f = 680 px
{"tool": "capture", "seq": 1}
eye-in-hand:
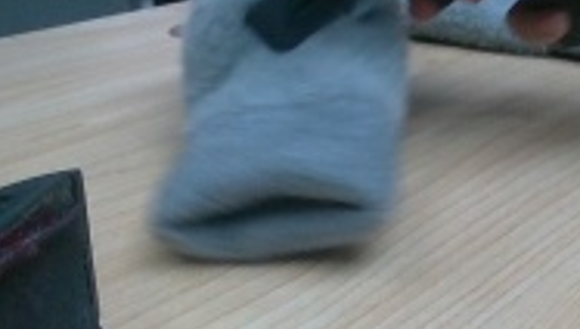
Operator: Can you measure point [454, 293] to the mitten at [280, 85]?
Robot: 10.8 centimetres
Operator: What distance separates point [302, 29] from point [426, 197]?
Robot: 8.5 centimetres
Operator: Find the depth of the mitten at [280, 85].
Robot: 26.9 centimetres
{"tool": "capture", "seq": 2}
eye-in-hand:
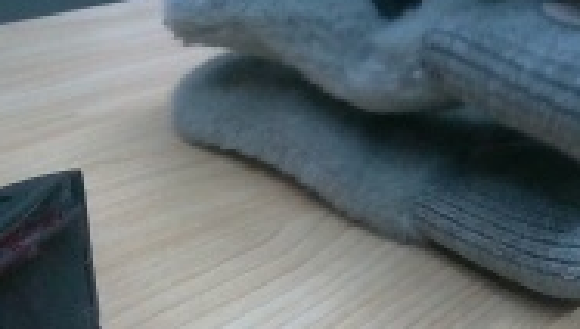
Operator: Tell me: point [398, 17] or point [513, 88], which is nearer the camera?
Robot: point [513, 88]
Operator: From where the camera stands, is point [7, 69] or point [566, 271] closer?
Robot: point [566, 271]
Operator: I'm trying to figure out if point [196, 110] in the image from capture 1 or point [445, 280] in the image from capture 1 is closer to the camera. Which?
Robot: point [445, 280] in the image from capture 1
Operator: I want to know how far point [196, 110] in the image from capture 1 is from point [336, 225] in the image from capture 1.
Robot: 8.1 centimetres
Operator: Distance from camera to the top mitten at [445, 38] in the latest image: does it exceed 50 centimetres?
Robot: no
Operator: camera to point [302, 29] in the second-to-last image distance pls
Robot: 27.9 centimetres
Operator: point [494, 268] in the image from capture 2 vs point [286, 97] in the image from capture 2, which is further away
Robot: point [286, 97] in the image from capture 2
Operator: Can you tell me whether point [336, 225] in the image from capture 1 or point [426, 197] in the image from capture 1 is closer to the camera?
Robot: point [336, 225] in the image from capture 1
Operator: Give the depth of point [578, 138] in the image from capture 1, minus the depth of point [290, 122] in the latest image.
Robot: 4.2 centimetres
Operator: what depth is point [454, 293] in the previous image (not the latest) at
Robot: 21.3 centimetres
